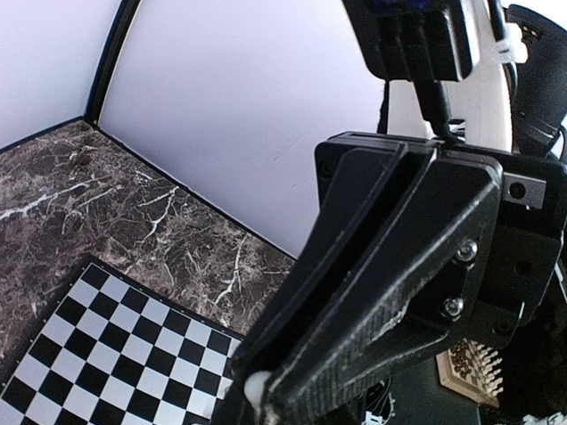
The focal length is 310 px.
Query: From this vantage point, how far off is pixel 515,56 (millimetres)? Number only.
Result: 104
Query: is the camera less than 41mm away from pixel 267,365
(Y/N)
Result: N
Query: Give the range difference of pixel 235,108 relative to pixel 92,207. I need it in millimetres. Number only.
Result: 150
Query: closer one? pixel 64,256 / pixel 140,231
Result: pixel 64,256
Query: Estimate the distance between the camera and pixel 42,270. I need it in millimetres. Number only.
Result: 316
Query: Measure how far pixel 92,207 and pixel 515,56 are from each other. I need it in millimetres. Number only.
Result: 551
